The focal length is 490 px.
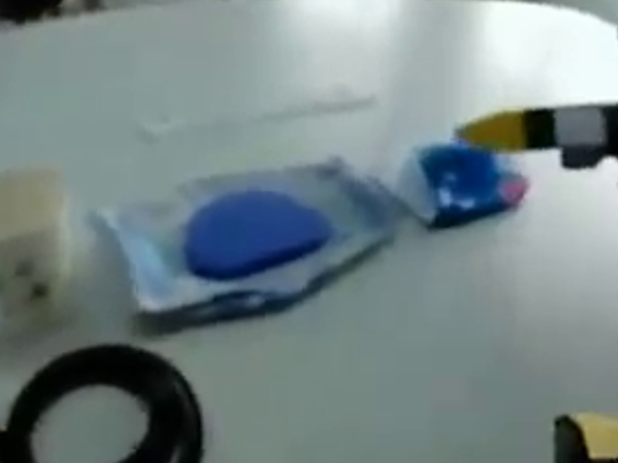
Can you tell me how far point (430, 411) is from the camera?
25.7cm

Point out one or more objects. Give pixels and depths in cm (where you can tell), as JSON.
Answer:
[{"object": "small blue packet", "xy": [460, 180], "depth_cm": 41.4}, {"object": "paper cup", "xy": [21, 238], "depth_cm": 22.2}, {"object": "coiled black cable", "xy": [100, 436]}, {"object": "white tabletop", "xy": [386, 367], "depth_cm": 28.0}]

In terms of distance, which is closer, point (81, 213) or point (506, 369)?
point (506, 369)

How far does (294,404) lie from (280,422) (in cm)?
1.4

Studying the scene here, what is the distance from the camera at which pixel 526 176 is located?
439mm

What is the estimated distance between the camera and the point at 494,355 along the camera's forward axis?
29.2 cm

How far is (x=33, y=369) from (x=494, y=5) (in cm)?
153.9

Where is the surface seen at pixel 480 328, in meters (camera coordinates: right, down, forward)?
(0.116, 0.065, 0.311)

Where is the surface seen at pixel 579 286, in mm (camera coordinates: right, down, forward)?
(219, 45, 350)

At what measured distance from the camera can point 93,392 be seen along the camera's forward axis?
0.792 feet

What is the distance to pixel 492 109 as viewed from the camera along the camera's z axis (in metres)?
0.619

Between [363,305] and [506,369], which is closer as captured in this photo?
[506,369]

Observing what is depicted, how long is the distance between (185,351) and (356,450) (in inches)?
4.44

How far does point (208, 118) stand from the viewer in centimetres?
51.0

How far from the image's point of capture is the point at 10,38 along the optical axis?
0.742 metres

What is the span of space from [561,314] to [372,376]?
159 millimetres

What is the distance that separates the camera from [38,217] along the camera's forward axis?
0.264 meters

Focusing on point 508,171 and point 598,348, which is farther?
point 508,171
